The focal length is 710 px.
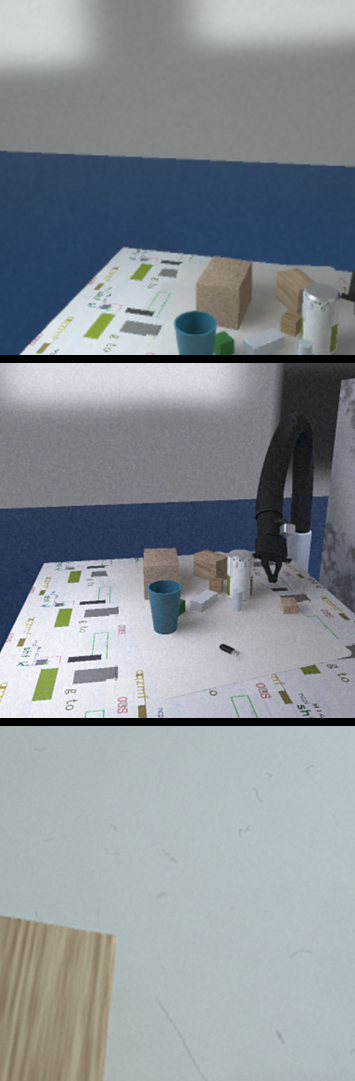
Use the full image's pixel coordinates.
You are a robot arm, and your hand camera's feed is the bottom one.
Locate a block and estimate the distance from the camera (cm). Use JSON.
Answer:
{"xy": [29, 1026], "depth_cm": 15.4}

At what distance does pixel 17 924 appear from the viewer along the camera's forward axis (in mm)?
168

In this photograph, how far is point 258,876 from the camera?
229 millimetres

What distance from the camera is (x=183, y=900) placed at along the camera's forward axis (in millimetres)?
216

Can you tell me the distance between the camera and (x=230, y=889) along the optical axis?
0.732 feet
